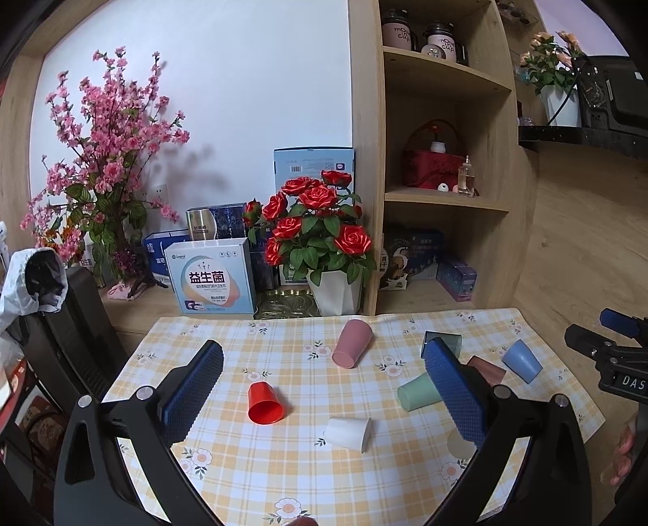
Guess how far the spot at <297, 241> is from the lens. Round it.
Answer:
55 cm.
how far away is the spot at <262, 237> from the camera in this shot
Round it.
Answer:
77 cm.
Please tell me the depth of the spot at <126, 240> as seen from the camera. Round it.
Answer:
87 cm.
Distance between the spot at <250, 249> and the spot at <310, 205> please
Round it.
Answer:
40 cm.
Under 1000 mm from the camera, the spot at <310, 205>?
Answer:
Yes.
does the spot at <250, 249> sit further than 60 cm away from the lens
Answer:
Yes.
